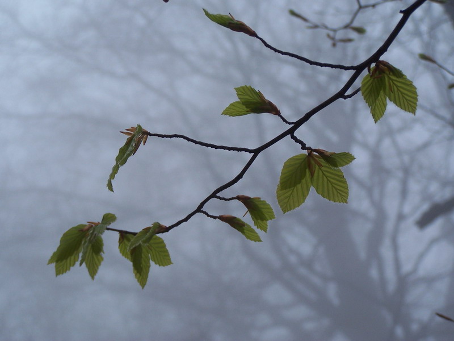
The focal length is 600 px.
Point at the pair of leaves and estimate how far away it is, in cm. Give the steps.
Position in the image: (312, 177)
Opposite edges: (276, 191), (354, 158)
Apparent size = √((354 − 276)² + (191 − 158)²) = 85 px
True size ≈ 6.2 cm
Distance = focal length × true size / apparent size = 600 × 6.2 / 85 = 43.8 cm
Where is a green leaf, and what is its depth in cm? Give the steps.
Position in the image: (125, 153)
Opposite edges: (107, 187), (141, 127)
Apparent size = √((141 − 107)² + (187 − 127)²) = 69 px
True size ≈ 5.0 cm
Distance = focal length × true size / apparent size = 600 × 5.0 / 69 = 43.5 cm
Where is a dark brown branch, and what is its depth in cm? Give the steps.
Position in the image: (200, 142)
Opposite edges: (147, 133), (253, 152)
Apparent size = √((253 − 147)² + (152 − 133)²) = 108 px
True size ≈ 7.6 cm
Distance = focal length × true size / apparent size = 600 × 7.6 / 108 = 42.2 cm
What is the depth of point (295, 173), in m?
0.43
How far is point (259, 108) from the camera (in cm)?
43.5
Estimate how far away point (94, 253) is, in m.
0.48
